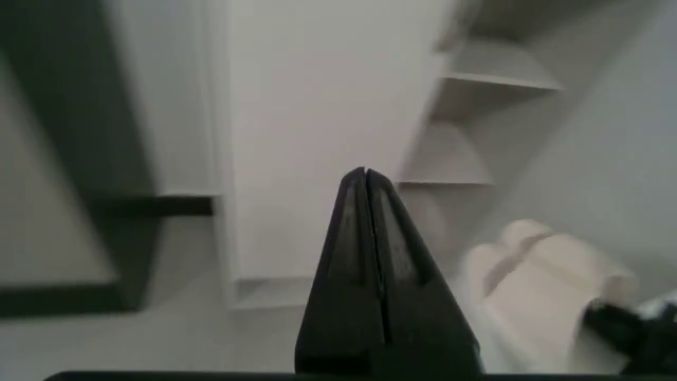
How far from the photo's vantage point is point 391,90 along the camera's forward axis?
17.72 inches

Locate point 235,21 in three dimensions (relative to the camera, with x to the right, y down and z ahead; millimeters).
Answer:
(-101, -172, 340)

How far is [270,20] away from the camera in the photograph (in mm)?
348

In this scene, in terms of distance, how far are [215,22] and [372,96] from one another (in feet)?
0.674

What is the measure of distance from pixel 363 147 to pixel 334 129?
0.058 metres

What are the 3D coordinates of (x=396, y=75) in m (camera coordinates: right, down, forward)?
(0.074, -0.151, 0.435)

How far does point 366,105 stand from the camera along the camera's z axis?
0.458 metres

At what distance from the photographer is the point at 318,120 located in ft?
1.488

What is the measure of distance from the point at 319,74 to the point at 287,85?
41 millimetres

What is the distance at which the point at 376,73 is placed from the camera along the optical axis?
42.6 centimetres

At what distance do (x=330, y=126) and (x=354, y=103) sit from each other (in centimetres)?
4.5

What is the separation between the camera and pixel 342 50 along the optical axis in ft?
1.289

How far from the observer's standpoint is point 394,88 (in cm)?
45.0

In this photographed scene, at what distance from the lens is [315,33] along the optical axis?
1.214 ft

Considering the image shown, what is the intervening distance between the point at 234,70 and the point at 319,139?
0.146 meters

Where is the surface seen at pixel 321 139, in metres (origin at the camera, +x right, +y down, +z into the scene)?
(-0.022, -0.078, 0.476)

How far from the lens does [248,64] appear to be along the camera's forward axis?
0.373m
